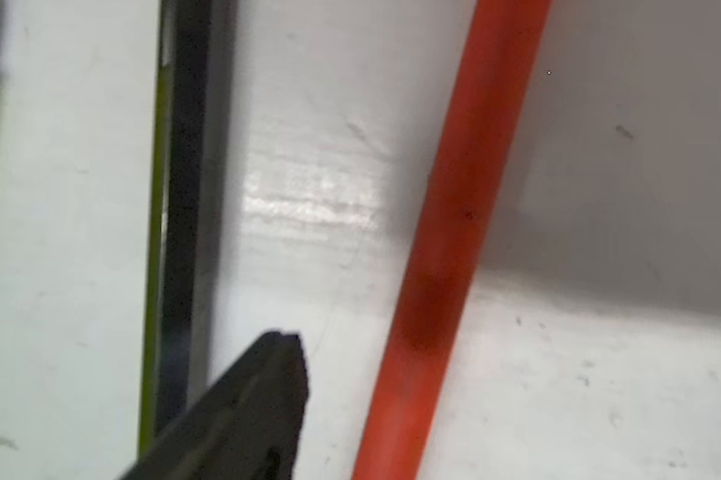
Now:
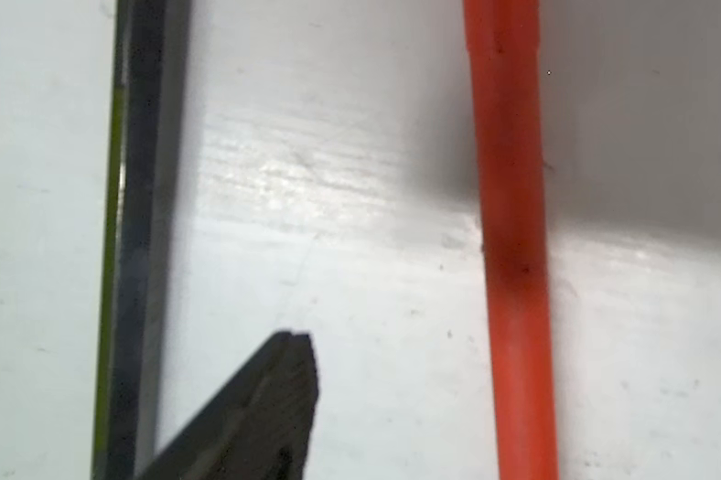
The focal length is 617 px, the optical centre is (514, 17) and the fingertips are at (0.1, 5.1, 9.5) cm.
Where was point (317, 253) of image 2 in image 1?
[372, 234]
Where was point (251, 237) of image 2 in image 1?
[303, 218]
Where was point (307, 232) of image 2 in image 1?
[363, 211]
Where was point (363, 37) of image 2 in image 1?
out of view
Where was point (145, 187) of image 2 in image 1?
[192, 162]
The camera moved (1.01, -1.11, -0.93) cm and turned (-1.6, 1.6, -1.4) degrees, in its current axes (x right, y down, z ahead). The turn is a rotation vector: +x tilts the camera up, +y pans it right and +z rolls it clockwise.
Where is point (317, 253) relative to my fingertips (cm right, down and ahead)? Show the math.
Same point in image 1: (372, 234)
Lens distortion: small
Without the rotation = (372, 234) rotated by (1.6, -1.6, 1.4) degrees = (350, 213)
Parallax in y = 213 - 253 = -40 px
Pixels from centre = 213 - 17 = 196 px
Depth = (focal length · move down - pixels from centre · move ahead) / parallax = (617 · (-1.11) - 196 · (-0.93)) / (-40) = (-684.87 - (-182.28)) / (-40) = -502.59 / (-40) = 12.6 cm
Right of the camera ≈ -4.0 cm
Down from the camera ≈ 4.5 cm
From the fingertips = (right, down, depth) - fingertips = (-4.0, 4.5, 12.6) - (0.1, 5.1, 9.5) = (-4.1, -0.6, 3.1) cm
Between the fingers? no
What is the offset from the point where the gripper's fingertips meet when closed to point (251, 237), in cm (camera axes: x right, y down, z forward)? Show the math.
Same point in image 1: (303, 218)
Lens distortion: small
Without the rotation = (303, 218) rotated by (1.6, -1.6, 1.4) degrees = (281, 196)
Parallax in y = 196 - 237 = -41 px
Pixels from centre = 196 - 17 = 179 px
Depth = (focal length · move down - pixels from centre · move ahead) / parallax = (617 · (-1.11) - 179 · (-0.93)) / (-41) = (-684.87 - (-166.47)) / (-41) = -518.4 / (-41) = 12.6 cm
Right of the camera ≈ -5.4 cm
Down from the camera ≈ 4.2 cm
From the fingertips = (right, down, depth) - fingertips = (-5.4, 4.2, 12.6) - (0.1, 5.1, 9.5) = (-5.5, -0.9, 3.1) cm
Between the fingers? no
